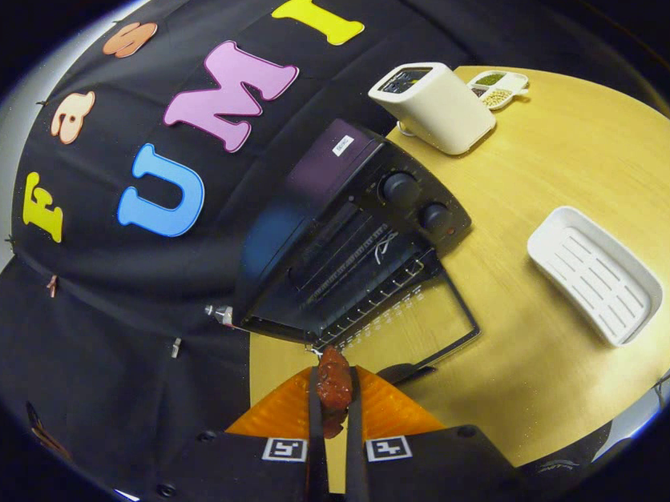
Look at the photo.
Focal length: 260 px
| the spot at 169,337 distance to camera | 845 mm |
| measured depth of the spot at 530,183 | 265 mm |
| direct distance the spot at 450,299–the spot at 530,183 | 209 mm |
